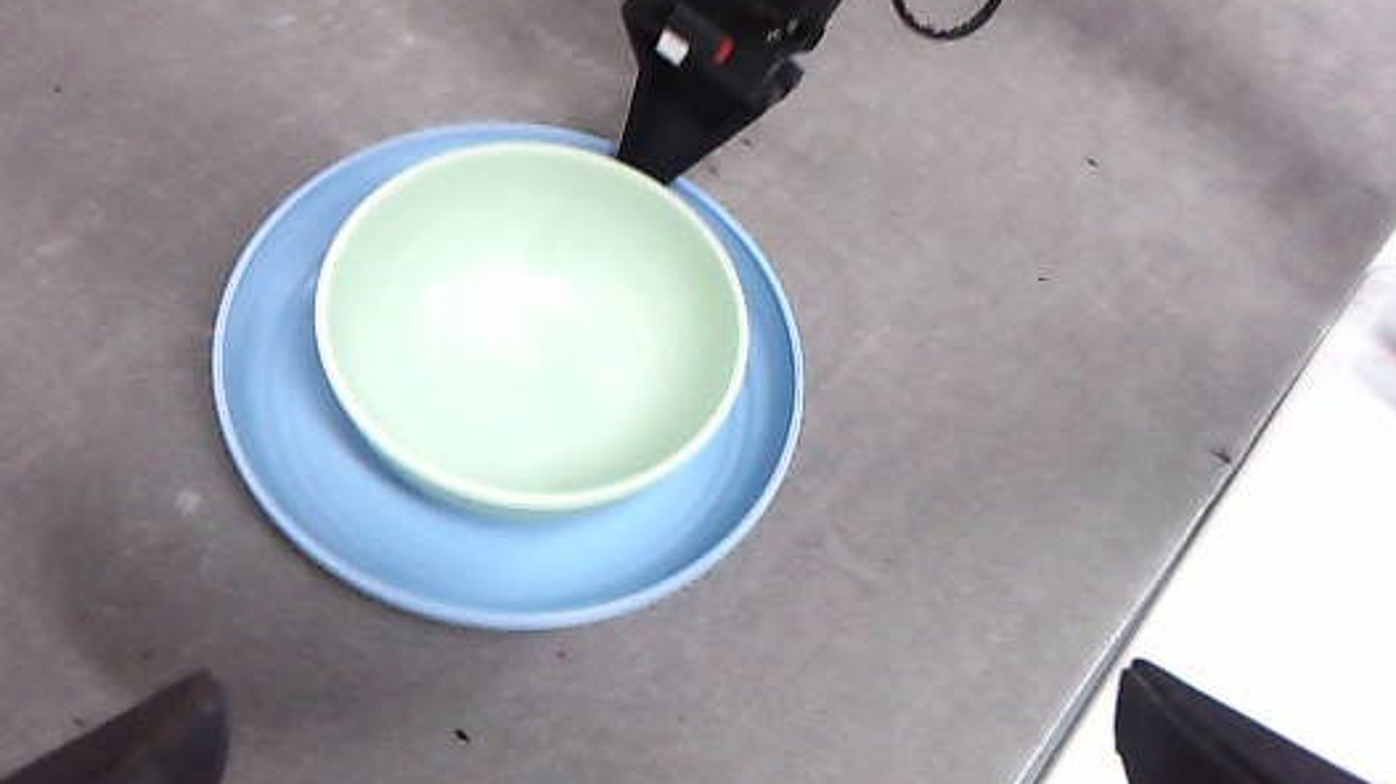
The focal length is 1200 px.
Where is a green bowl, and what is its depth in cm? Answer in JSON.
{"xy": [536, 332], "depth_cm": 46.5}
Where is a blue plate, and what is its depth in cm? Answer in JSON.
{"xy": [448, 562], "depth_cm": 41.9}
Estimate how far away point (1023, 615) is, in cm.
44.5
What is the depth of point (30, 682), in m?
0.402
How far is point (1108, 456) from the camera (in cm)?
48.6
